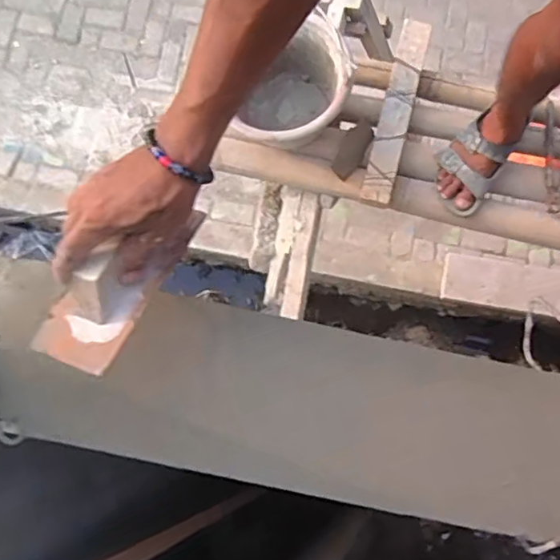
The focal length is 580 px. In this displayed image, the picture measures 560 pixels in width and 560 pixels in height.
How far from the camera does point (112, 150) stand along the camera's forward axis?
8.149ft

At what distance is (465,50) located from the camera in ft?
7.750

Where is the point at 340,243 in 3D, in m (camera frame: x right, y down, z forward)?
(0.253, -0.159, 2.348)

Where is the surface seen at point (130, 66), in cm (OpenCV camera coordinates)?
(-65.7, -96.0, 254.1)

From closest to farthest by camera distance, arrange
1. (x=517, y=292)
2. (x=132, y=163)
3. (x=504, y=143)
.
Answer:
(x=132, y=163), (x=504, y=143), (x=517, y=292)

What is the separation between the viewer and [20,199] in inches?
95.65

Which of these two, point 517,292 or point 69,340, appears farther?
point 517,292

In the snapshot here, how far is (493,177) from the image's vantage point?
0.990m

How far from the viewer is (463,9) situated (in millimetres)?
2350

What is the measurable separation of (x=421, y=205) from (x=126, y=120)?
5.883 ft

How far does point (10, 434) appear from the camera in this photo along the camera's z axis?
0.564 metres

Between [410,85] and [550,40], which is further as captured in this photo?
[410,85]

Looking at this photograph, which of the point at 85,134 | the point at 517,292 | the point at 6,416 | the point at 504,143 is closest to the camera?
the point at 6,416

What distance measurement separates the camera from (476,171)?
98.6cm

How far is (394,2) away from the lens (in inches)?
96.75

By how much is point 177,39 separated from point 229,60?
2347mm

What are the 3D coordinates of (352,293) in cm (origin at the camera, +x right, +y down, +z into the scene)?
(32.8, 4.7, 256.1)

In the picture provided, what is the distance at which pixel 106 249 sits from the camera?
18.59 inches

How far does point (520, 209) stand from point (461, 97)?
242mm

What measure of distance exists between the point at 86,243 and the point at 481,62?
2356mm

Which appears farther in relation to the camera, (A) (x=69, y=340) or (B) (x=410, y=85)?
(B) (x=410, y=85)

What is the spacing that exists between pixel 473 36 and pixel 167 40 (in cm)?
134.7

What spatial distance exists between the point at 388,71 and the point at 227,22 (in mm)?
760
